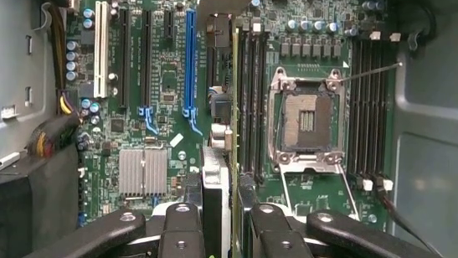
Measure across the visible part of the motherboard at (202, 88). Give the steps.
Real span ≈ 31.3 cm
Opposite edges: (68, 87), (391, 91)
Apparent span = √((391 - 68)² + (91 - 87)²) = 323 px
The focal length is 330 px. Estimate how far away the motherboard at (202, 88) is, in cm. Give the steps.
Depth = focal length · real span / apparent span = 330 · 31.3 / 323 = 32.0 cm
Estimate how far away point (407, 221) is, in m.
0.306
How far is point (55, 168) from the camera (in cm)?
23.4
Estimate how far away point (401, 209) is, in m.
0.318
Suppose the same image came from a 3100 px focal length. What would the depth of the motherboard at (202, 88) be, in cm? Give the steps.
Depth = focal length · real span / apparent span = 3100 · 31.3 / 323 = 300.4 cm
